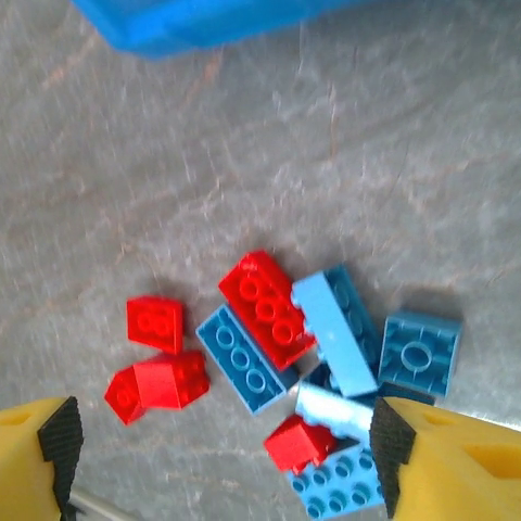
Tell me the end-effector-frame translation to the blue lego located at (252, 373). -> 1.7 cm right, 10.5 cm down, 13.3 cm forward.
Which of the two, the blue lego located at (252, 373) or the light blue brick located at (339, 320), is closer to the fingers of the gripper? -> The light blue brick.
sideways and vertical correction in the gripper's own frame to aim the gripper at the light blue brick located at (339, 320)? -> 5.7 cm right, 4.9 cm down.
